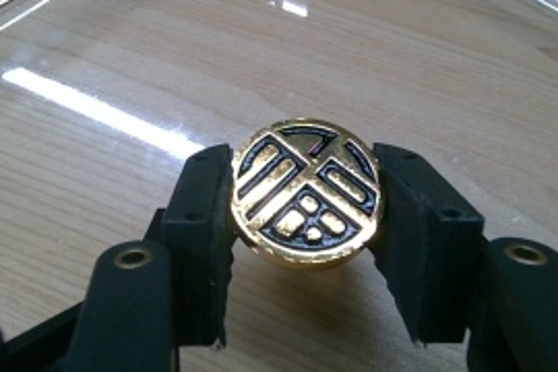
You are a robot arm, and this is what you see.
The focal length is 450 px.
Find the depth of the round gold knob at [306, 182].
8.4 centimeters or so.

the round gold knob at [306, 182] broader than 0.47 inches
yes

